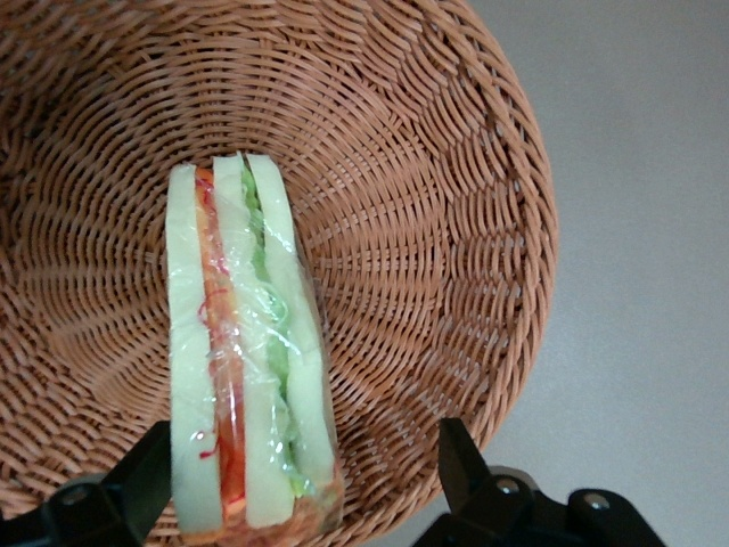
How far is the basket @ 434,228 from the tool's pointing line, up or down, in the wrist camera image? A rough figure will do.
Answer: You need 67 millimeters up.
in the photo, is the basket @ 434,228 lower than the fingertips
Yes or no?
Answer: No.
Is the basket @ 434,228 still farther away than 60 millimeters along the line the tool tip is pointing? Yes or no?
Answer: Yes.
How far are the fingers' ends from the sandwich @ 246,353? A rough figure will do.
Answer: About 45 millimeters straight-line.
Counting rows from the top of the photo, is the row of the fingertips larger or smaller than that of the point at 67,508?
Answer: The row number is smaller for the fingertips.
